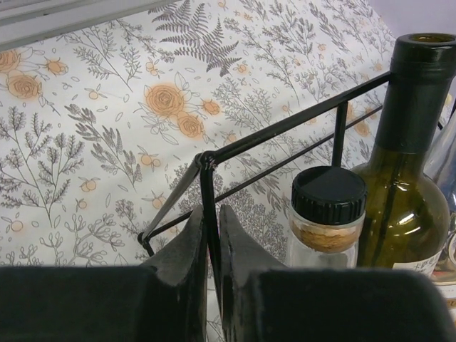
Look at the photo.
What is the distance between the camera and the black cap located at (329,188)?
~4.9 in
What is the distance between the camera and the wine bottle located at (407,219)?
~6.8 in
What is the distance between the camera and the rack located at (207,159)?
~4.5 in
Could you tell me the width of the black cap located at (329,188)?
~1.2 in
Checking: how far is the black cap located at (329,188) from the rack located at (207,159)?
~2.0 in
